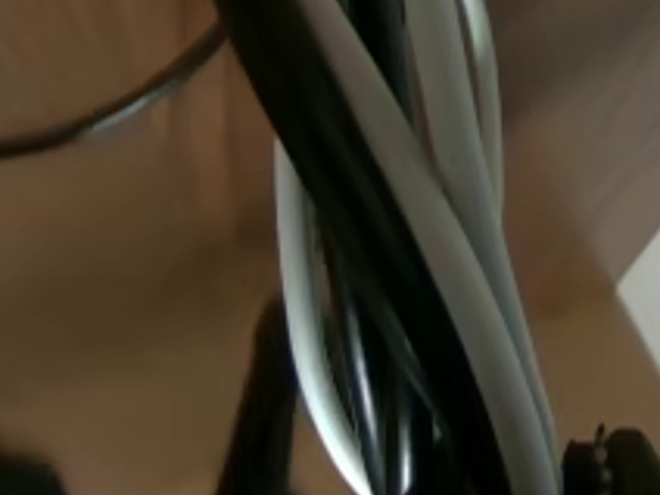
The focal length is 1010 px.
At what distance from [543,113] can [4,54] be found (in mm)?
271

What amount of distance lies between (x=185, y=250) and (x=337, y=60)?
15.83 inches

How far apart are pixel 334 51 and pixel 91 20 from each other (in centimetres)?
23.0

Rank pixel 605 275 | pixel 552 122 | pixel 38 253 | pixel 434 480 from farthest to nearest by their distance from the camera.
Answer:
pixel 605 275, pixel 552 122, pixel 38 253, pixel 434 480

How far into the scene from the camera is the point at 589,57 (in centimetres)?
44.8

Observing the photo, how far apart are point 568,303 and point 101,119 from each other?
705 mm

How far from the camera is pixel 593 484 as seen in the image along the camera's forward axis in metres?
0.08

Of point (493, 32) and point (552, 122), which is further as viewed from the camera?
point (552, 122)

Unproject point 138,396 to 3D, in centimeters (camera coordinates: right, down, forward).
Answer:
(-11.1, 8.9, 66.9)

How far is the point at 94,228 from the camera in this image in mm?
423

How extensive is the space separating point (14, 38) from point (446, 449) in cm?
24.0

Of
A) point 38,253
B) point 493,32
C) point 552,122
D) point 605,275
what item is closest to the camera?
point 493,32

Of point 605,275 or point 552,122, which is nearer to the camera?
point 552,122

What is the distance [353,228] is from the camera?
0.08m

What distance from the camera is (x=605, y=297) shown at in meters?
1.00

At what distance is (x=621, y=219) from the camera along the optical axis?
2.451ft

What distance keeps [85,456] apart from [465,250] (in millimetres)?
708

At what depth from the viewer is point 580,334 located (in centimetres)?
98.9

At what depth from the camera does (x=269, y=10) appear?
81mm

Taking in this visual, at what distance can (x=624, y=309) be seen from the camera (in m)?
0.99

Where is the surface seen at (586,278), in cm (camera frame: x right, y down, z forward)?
(23.3, 3.0, 90.6)

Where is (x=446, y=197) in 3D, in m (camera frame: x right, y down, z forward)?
(0.010, -0.004, 0.084)

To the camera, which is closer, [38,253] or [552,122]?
[38,253]
